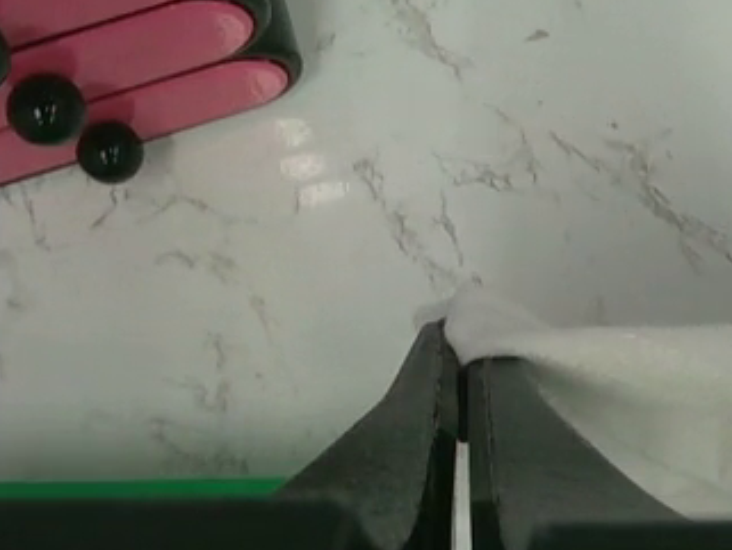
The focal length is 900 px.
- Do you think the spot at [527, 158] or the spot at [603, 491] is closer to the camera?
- the spot at [603, 491]
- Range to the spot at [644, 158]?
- about 427 millimetres
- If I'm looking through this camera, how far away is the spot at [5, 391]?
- about 461 millimetres
